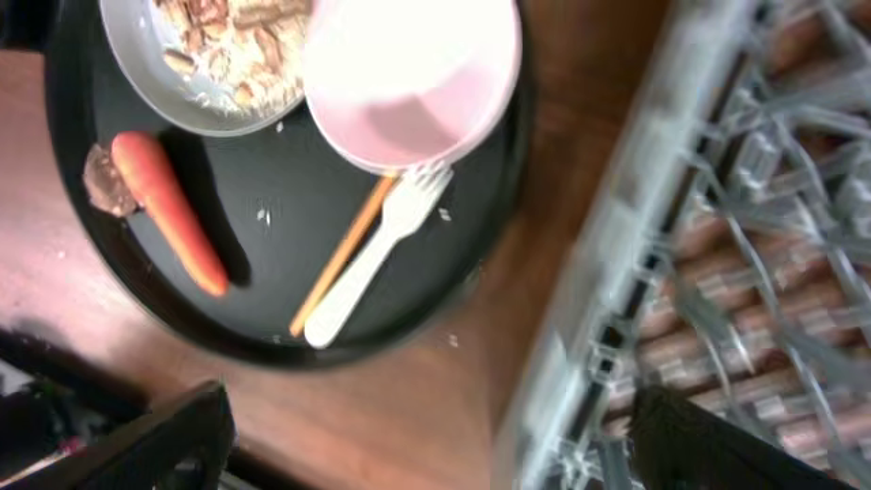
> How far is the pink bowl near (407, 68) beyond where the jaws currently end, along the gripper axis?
0.197 metres.
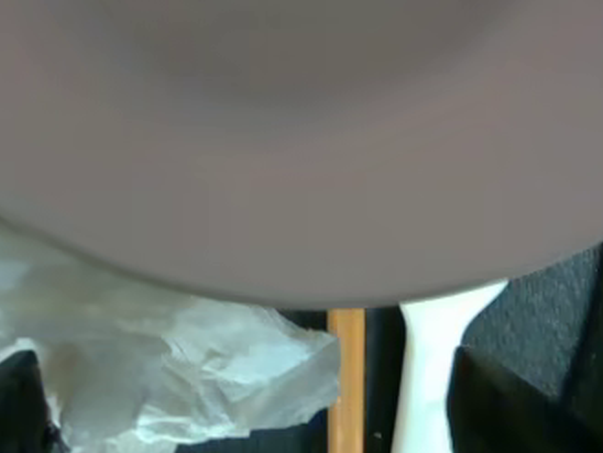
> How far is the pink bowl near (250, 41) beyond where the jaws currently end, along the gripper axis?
0.037 metres.
